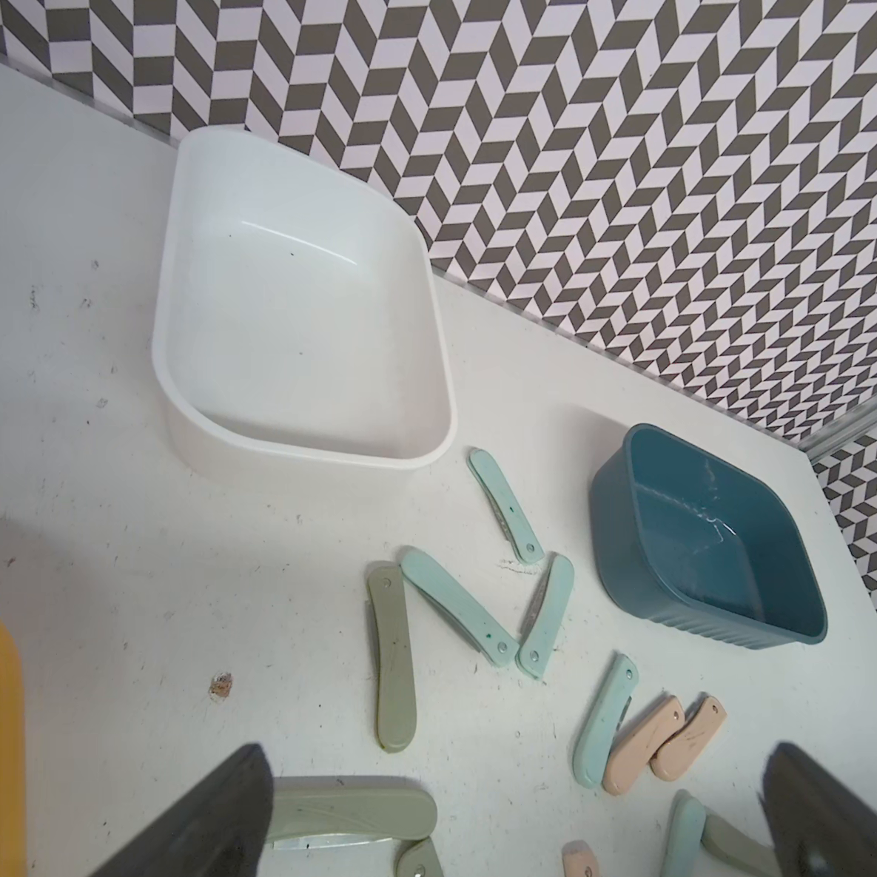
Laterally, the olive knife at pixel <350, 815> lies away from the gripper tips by 0.07 meters left.
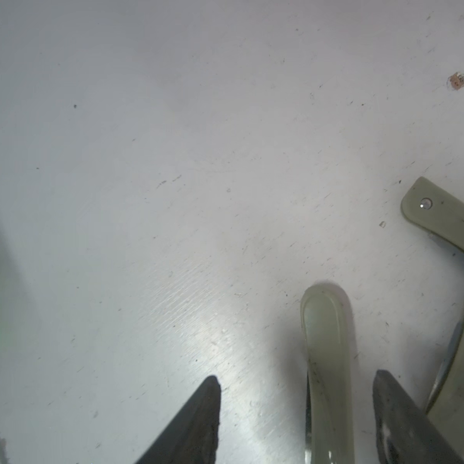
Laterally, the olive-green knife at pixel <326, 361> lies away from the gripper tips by 0.02 meters right.
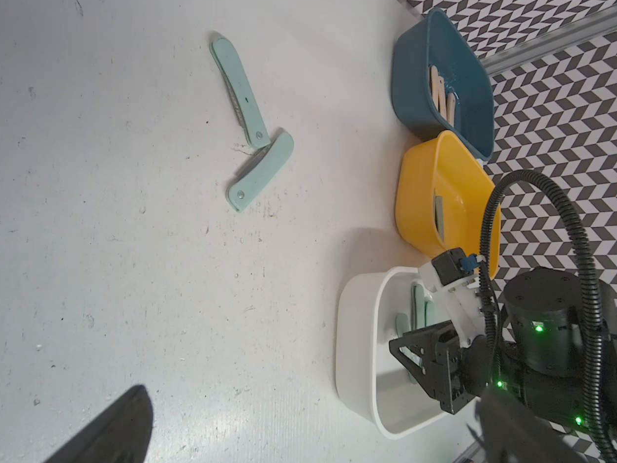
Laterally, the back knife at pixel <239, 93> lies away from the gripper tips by 0.06 meters left.
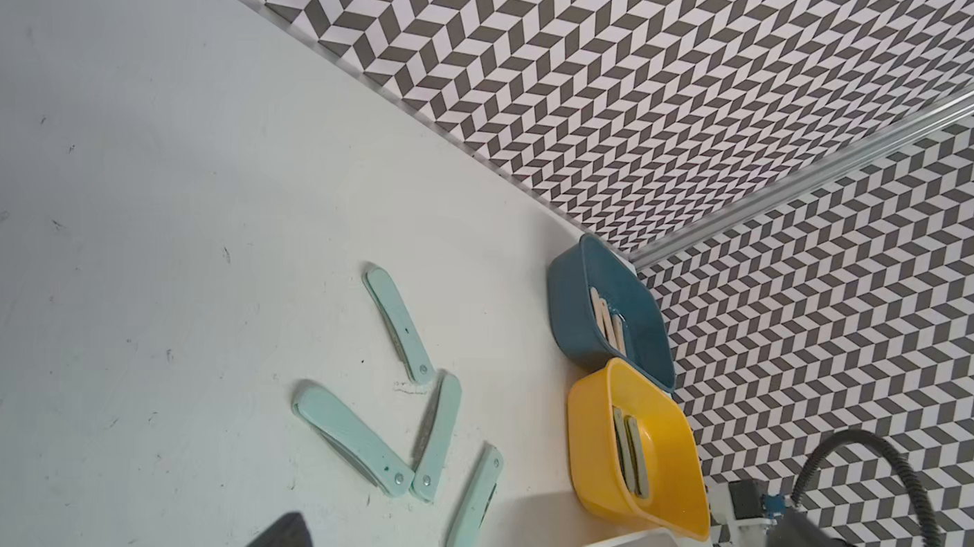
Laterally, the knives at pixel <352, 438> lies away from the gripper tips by 0.12 meters left.
